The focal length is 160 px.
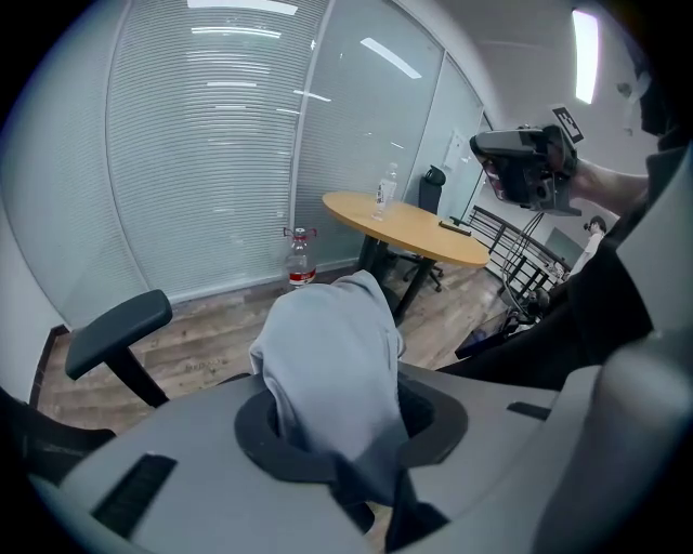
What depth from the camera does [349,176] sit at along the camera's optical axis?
3.650 feet

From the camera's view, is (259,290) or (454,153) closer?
(259,290)

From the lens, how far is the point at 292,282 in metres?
1.115

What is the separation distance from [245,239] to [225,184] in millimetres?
382

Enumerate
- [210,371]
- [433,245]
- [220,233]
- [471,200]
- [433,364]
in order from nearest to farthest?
[433,245]
[210,371]
[220,233]
[433,364]
[471,200]

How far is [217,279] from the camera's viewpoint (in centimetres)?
103.2

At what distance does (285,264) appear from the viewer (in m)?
1.108

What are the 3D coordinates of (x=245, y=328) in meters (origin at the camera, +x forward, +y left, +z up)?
(0.930, 0.662, -0.306)

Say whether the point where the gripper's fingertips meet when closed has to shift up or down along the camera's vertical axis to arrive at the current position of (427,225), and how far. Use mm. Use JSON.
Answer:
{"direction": "up", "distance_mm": 349}

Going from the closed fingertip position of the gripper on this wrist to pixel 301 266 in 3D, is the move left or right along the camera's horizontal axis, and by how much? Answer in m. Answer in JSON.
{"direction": "left", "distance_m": 0.328}

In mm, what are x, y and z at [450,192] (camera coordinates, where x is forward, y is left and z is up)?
(1823, -1368, 1188)

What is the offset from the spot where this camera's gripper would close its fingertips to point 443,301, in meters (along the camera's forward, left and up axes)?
(1.483, -1.000, -0.165)

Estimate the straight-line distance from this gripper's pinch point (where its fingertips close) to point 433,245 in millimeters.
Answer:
589

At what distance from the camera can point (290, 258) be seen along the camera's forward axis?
1.089 m

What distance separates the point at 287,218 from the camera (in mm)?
1083

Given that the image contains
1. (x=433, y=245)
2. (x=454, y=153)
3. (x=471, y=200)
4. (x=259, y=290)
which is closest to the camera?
(x=433, y=245)

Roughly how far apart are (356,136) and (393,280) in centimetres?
132.0

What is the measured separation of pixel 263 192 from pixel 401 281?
1468 millimetres

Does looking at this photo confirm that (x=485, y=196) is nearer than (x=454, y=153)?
No

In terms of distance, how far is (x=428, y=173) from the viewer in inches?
53.48

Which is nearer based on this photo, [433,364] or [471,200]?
[433,364]

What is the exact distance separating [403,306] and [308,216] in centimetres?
96.6

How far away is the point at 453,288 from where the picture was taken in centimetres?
184.9

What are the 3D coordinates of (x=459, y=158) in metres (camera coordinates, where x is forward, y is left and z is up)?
(1.515, -1.375, 1.517)

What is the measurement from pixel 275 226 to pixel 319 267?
0.567m

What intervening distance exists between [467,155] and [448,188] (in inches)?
21.89

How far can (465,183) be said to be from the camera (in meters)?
1.873
